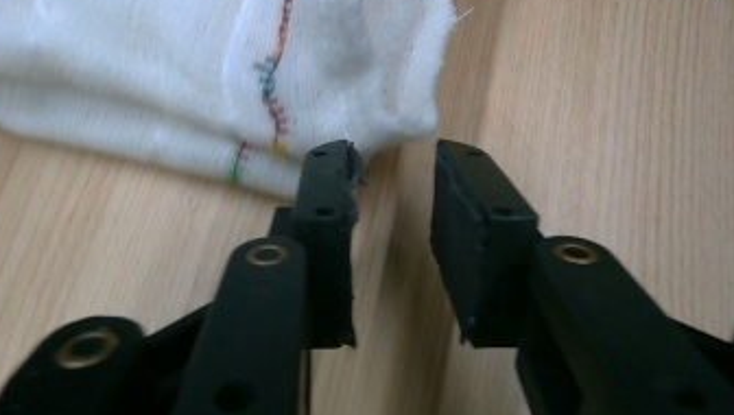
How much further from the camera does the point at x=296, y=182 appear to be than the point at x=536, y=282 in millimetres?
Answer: roughly 42 millimeters
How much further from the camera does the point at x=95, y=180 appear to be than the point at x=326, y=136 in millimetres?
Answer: roughly 25 millimeters
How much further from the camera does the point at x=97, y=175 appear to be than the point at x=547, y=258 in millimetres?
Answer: roughly 55 millimeters
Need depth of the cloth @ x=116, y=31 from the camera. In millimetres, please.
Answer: roughly 111 millimeters
